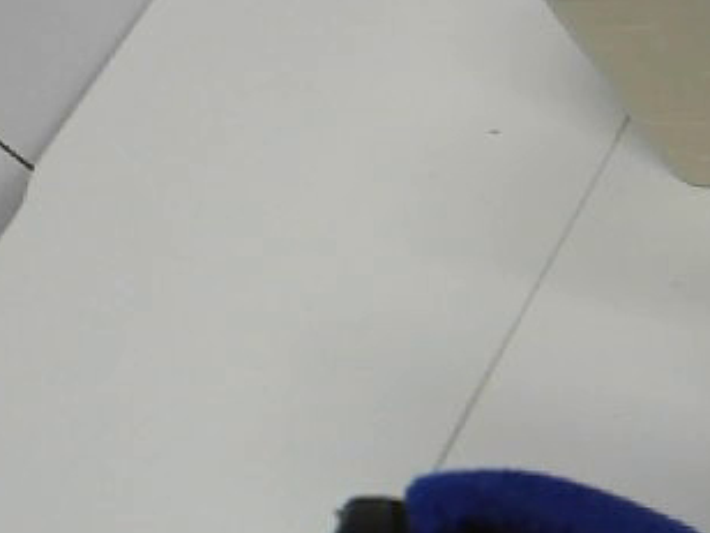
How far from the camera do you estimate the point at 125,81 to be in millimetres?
1098

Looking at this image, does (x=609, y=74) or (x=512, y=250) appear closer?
(x=609, y=74)

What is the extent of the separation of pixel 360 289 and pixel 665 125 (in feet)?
0.818

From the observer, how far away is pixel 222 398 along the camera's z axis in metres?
0.796

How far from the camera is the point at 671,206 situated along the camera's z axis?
0.670m

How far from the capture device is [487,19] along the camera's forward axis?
2.808ft

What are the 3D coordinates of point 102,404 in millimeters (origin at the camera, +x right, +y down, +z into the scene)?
(-189, 104, 863)

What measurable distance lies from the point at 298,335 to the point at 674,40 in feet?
1.151

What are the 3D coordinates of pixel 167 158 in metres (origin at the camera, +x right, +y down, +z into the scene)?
(-0.162, -0.093, 0.993)

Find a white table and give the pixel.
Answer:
(247, 238)

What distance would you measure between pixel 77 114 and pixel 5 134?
0.071 metres

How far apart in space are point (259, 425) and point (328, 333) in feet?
0.252

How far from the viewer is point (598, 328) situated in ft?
2.143

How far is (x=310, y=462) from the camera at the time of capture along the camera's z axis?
28.37 inches

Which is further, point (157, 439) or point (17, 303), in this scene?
point (17, 303)

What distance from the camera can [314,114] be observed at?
912 mm

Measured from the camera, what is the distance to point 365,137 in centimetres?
86.0

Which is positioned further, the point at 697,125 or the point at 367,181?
the point at 367,181
